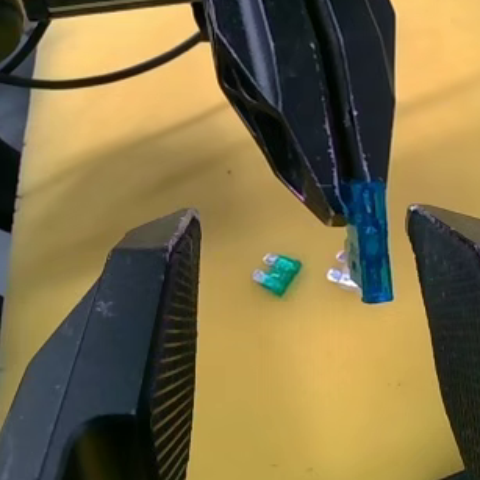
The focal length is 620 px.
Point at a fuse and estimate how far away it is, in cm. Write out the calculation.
Position in the image: (371, 247)
Endpoints: (364, 180), (373, 301)
Size in pixels = sqrt((373 - 364)**2 + (301 - 180)**2) = 121 px
Physical size ~ 2.0 cm
Distance from the camera = focal length * physical size / size in pixels = 620 * 2.0 / 121 = 10.2 cm
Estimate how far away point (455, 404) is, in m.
0.08
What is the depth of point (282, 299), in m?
0.27
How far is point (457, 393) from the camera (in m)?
0.08
